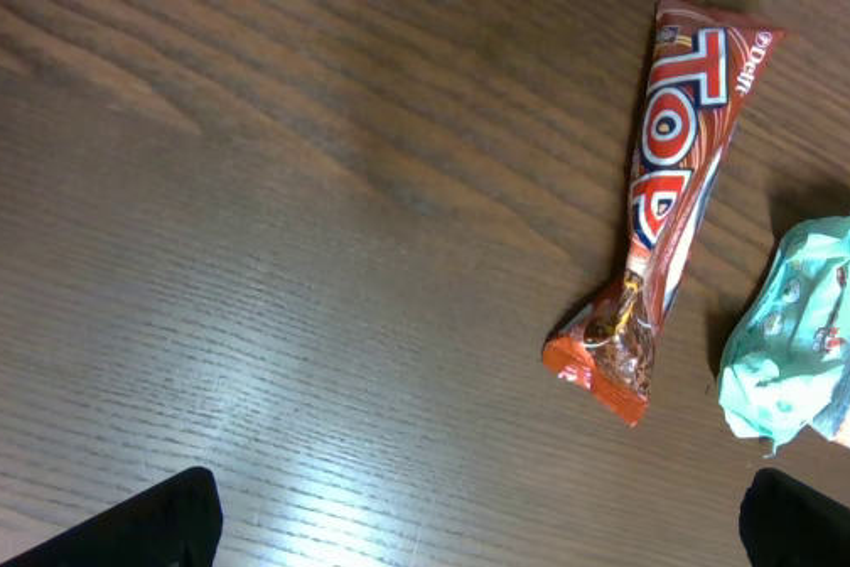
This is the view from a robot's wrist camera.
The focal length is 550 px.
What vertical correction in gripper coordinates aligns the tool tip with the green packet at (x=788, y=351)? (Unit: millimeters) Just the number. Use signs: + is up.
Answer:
-52
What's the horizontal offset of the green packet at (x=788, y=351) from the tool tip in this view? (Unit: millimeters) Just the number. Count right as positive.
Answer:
135
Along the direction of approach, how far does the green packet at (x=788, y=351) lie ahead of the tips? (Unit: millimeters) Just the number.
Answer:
136
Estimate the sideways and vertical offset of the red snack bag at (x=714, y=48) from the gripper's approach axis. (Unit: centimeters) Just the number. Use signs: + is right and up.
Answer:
[9.0, 6.9]
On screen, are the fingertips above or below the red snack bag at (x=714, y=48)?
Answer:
below
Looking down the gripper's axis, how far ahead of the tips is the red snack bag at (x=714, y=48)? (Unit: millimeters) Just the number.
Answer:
161
